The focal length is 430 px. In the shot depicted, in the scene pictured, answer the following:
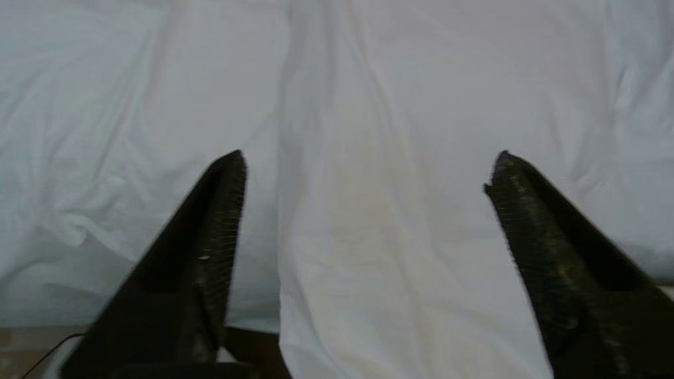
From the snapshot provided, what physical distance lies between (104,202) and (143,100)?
0.121m

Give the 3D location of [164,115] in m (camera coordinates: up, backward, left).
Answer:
(0.079, -0.454, 0.184)

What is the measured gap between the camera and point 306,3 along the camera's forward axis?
488 millimetres

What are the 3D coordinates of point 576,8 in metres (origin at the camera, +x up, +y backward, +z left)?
(0.201, -0.464, -0.265)

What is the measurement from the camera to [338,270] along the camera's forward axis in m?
0.445

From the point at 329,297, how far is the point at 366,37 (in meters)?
0.278

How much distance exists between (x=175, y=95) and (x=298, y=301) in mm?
261

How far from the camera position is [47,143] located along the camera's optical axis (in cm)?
45.7

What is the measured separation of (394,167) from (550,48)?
21.4 centimetres

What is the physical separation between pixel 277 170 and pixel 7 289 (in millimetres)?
405

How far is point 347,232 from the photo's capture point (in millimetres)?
431

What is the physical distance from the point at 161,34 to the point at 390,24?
0.254 meters

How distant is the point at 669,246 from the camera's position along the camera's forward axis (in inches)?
19.98

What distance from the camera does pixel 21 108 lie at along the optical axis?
0.454 m

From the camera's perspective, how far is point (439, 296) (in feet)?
1.489

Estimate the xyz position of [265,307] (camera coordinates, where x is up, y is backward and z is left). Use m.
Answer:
(-0.165, -0.600, 0.100)

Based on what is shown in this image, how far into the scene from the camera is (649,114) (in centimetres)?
49.4

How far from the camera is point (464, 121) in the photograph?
1.389ft
